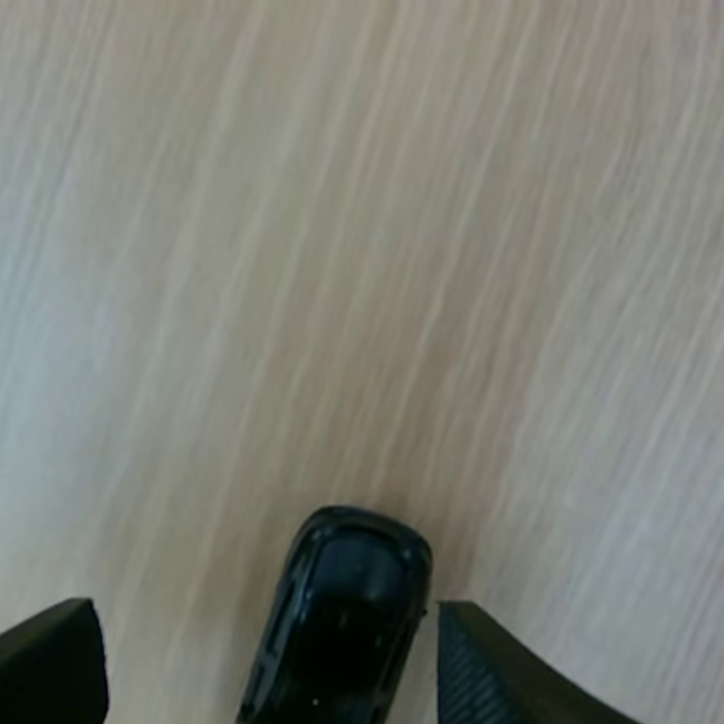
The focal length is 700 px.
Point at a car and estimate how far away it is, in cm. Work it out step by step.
Position in the image: (327, 692)
Edge pixels: (257, 652), (392, 696)
Size in pixels = √((392 - 257)² + (696 - 652)²) = 142 px
Actual size ≈ 2.7 cm
Distance = focal length · actual size / size in pixels = 700 · 2.7 / 142 = 13.3 cm
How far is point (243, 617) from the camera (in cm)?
15.1
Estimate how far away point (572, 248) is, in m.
0.141
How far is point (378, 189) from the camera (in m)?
0.142
